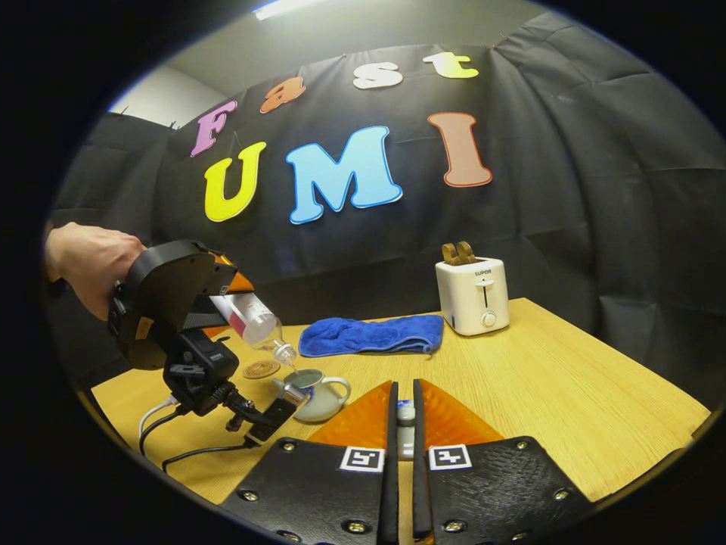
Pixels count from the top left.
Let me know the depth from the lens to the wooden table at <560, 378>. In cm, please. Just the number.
19.9
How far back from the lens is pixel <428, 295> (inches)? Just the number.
26.2
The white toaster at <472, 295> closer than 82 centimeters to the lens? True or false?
True.
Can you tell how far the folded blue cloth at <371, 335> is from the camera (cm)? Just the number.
50.9
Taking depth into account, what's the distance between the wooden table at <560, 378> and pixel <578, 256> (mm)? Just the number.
451
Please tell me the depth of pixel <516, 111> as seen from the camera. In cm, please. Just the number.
50.3
